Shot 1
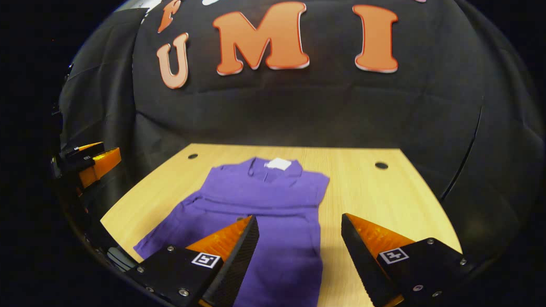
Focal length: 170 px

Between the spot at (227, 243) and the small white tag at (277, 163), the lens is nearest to the spot at (227, 243).
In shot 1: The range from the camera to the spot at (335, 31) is 36 centimetres.
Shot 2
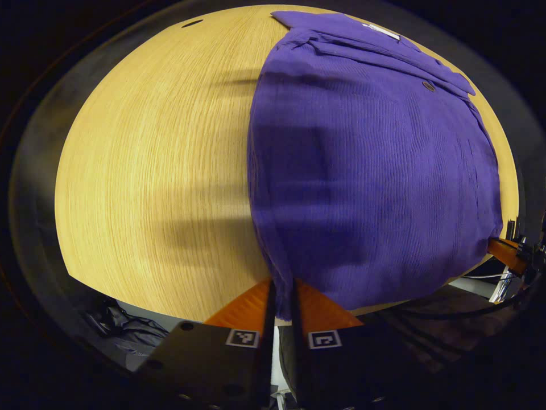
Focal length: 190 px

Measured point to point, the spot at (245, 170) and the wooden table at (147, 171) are 10 centimetres apart.
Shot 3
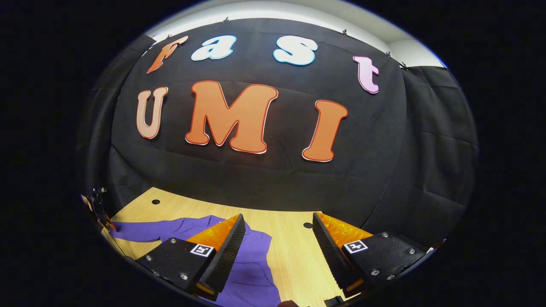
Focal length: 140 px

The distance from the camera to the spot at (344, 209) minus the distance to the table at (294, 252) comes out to 31 centimetres.
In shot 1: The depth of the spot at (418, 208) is 31 centimetres.
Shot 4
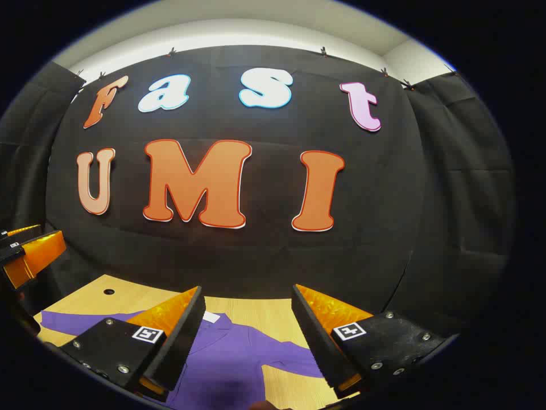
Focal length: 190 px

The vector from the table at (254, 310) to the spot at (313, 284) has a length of 27 centimetres.
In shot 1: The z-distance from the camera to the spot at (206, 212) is 39 centimetres.
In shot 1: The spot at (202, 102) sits 67 centimetres from the camera.
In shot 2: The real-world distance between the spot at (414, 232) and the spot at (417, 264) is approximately 4 centimetres.
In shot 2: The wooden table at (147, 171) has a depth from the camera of 14 centimetres.
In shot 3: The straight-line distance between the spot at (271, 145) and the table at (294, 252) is 50 centimetres.
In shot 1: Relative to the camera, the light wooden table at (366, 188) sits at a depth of 44 centimetres.
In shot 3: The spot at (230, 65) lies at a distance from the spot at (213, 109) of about 22 centimetres.
